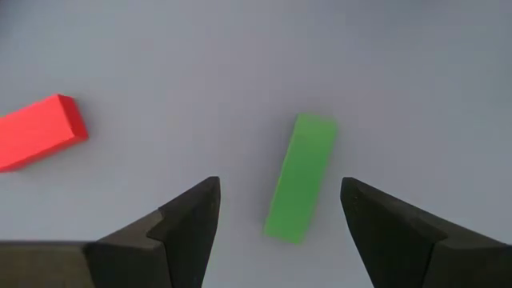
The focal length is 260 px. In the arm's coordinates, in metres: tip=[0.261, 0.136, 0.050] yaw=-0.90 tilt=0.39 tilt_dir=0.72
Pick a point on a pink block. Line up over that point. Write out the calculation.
Pink block: pixel (40, 132)
Spot straight below the gripper: (277, 182)
Gap right in the picture ≈ -0.143 m
Gap up in the picture ≈ 0.031 m
Picture right, in the arm's axes = (cos(yaw), sin(yaw)) = (cos(-0.90), sin(-0.90)) = (0.622, -0.783)
Picture up, in the arm's axes = (-sin(yaw), cos(yaw)) = (0.783, 0.622)
Move = gap right * picture right + gap up * picture up = -0.143 * (0.622, -0.783) + 0.031 * (0.783, 0.622) = (-0.065, 0.131) m
Goal = tip + move = (0.261, 0.136) + (-0.065, 0.131) = (0.196, 0.267) m
Length of the move = sqrt((-0.065)^2 + 0.131^2) = 0.146 m
Lined up before moving (within 0.02 m)? 0.146 >= 0.02, so no
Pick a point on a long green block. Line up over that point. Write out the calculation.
Long green block: pixel (302, 176)
Spot straight below the gripper: (277, 182)
Gap right in the picture ≈ 0.014 m
Gap up in the picture ≈ 0.003 m
Picture right, in the arm's axes = (cos(yaw), sin(yaw)) = (cos(-0.90), sin(-0.90)) = (0.622, -0.783)
Picture up, in the arm's axes = (-sin(yaw), cos(yaw)) = (0.783, 0.622)
Move = gap right * picture right + gap up * picture up = 0.014 * (0.622, -0.783) + 0.003 * (0.783, 0.622) = (0.011, -0.009) m
Goal = tip + move = (0.261, 0.136) + (0.011, -0.009) = (0.272, 0.127) m
Length of the move = sqrt(0.011^2 + (-0.009)^2) = 0.014 m
Lined up before moving (within 0.02 m)? 0.014 < 0.02, so yes
